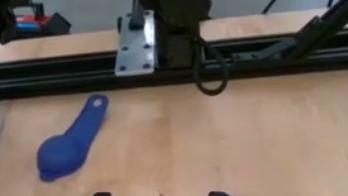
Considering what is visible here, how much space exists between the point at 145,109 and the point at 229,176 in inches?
5.76

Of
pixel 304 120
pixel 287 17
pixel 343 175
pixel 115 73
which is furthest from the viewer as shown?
pixel 287 17

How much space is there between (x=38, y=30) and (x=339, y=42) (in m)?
1.364

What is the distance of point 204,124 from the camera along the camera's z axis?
464mm

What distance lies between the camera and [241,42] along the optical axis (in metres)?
0.574

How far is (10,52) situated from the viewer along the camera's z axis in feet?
2.096

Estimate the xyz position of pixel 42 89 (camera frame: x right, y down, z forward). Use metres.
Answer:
(-0.174, -0.012, 0.530)

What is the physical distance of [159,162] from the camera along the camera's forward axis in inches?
16.41

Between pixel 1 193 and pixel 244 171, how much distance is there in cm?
24.4

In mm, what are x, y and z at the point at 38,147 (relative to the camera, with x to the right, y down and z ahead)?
(-154, 56, 448)

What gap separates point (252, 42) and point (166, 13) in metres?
0.148

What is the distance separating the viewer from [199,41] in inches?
20.49

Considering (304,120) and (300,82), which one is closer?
(304,120)

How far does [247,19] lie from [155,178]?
356mm

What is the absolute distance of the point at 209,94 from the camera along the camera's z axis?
502mm

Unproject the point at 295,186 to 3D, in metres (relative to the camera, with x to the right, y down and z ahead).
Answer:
(0.109, 0.081, 0.381)

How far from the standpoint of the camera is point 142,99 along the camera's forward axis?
0.512 metres

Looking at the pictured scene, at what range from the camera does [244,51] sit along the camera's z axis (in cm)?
57.4

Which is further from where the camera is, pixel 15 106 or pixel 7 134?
pixel 15 106

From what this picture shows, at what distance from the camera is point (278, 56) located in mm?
522

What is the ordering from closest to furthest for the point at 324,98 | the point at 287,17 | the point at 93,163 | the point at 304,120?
the point at 93,163 < the point at 304,120 < the point at 324,98 < the point at 287,17

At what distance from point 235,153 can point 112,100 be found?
17.7 centimetres
